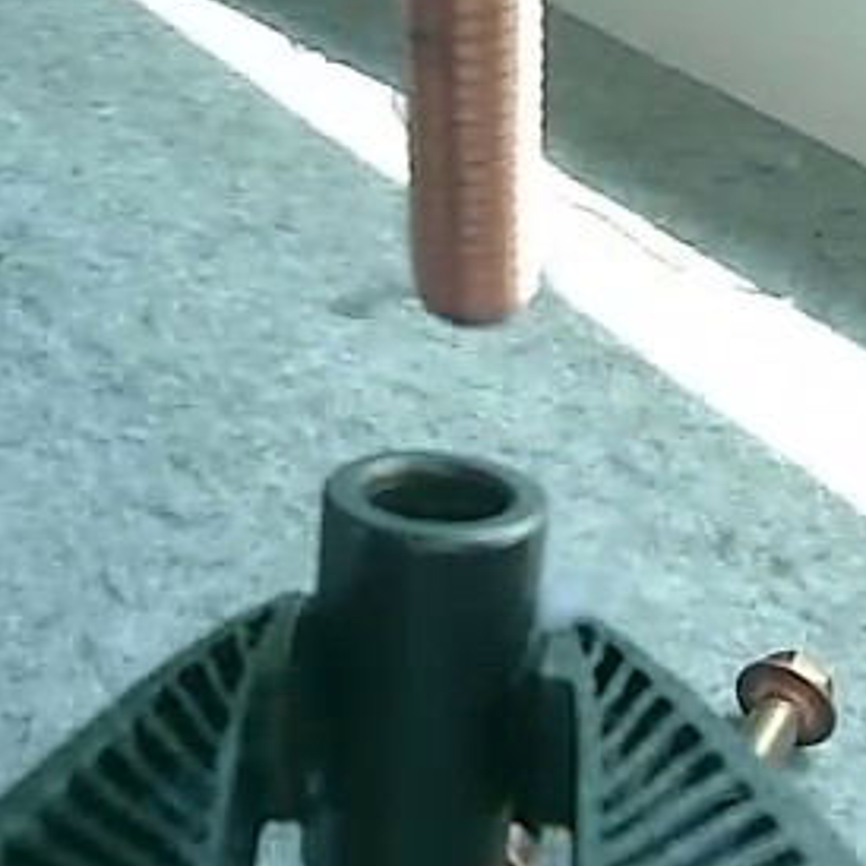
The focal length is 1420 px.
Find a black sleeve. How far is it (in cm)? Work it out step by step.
Location: (425, 674)
Edges: (294, 671), (526, 698)
Size in pixels = √((526 − 294)² + (698 − 671)²) = 234 px
Real size ≈ 2.0 cm
Distance = focal length × real size / size in pixels = 1420 × 2.0 / 234 = 12.1 cm
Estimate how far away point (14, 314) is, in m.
0.358
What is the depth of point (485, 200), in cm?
10.0
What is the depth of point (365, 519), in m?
0.117
